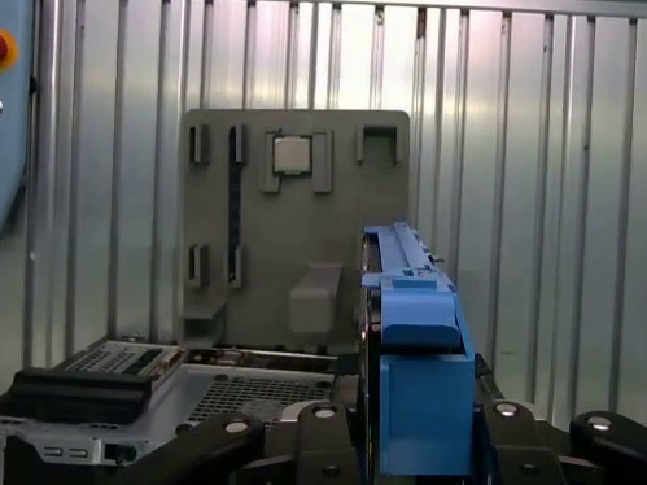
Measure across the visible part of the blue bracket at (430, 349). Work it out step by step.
Real span ≈ 2.1 cm
Endpoints: (382, 354), (471, 345)
Apparent span = √((471 − 382)² + (354 − 345)²) = 89 px
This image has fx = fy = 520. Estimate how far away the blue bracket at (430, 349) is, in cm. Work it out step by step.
Distance = focal length × real span ÷ apparent span = 520 × 2.1 ÷ 89 = 12.3 cm
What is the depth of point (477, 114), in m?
0.485
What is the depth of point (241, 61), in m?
0.482
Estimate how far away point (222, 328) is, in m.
0.463
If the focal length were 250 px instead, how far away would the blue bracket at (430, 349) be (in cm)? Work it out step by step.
Distance = focal length × real span ÷ apparent span = 250 × 2.1 ÷ 89 = 5.9 cm
